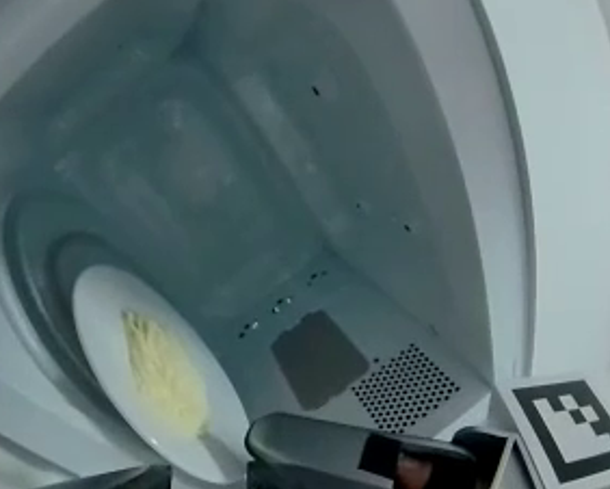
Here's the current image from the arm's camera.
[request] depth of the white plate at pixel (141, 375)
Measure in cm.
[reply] 14.2
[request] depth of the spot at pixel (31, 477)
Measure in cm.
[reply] 9.1
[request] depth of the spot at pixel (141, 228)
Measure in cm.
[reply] 32.8
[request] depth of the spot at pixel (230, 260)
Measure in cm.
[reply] 38.6
